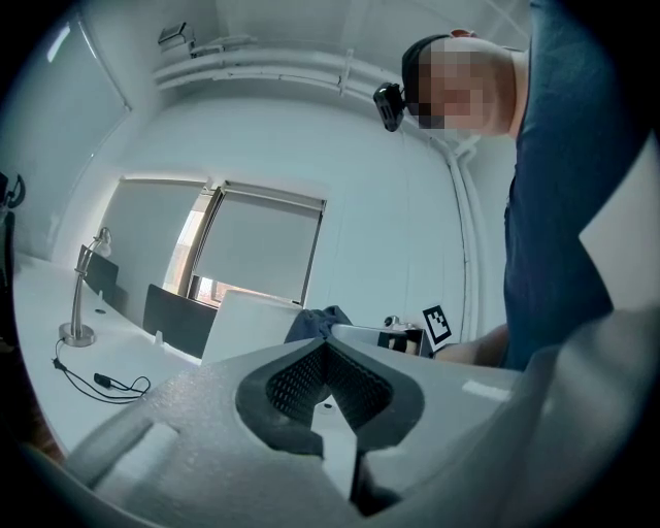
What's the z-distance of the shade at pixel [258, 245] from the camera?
87.9 centimetres from the camera.
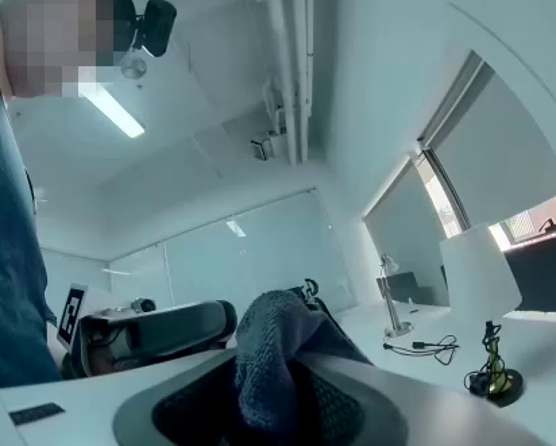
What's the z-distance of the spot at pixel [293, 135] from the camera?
233.8 centimetres from the camera.
